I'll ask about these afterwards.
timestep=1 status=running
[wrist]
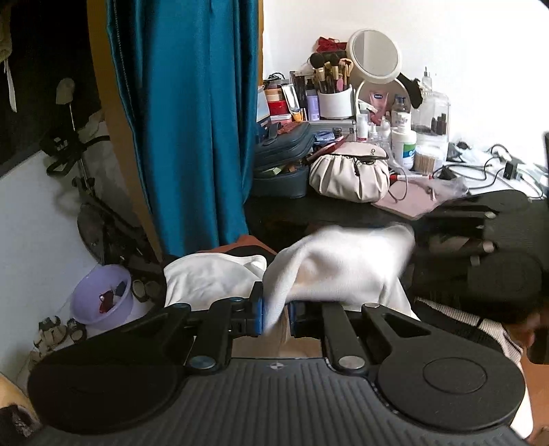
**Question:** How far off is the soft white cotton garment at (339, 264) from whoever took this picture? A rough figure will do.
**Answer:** 103 mm.

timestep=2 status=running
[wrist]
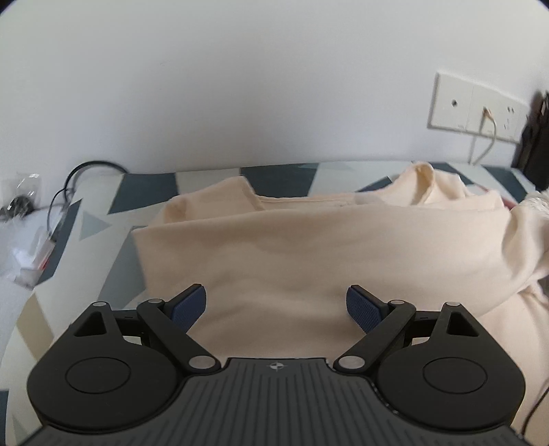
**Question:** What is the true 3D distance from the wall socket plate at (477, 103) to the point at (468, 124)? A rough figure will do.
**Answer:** 43 mm.

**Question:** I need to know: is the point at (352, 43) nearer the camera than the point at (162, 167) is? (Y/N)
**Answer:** Y.

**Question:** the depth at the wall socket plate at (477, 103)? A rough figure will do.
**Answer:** 287 mm.

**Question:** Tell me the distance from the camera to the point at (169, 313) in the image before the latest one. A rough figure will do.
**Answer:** 85 mm.

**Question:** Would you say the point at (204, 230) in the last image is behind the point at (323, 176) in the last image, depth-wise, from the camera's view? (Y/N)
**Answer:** N.

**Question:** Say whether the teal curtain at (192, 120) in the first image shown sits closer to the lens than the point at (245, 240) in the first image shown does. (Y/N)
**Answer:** Y.

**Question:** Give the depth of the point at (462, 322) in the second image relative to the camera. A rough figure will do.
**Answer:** 76 mm.

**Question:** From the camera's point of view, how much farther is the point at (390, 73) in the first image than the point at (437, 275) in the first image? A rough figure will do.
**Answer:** 577 mm.

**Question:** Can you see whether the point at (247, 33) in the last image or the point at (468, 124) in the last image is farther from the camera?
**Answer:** The point at (468, 124) in the last image.

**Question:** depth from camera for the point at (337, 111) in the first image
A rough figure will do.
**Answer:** 759 mm.

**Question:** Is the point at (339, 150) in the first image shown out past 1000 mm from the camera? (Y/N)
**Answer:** N.

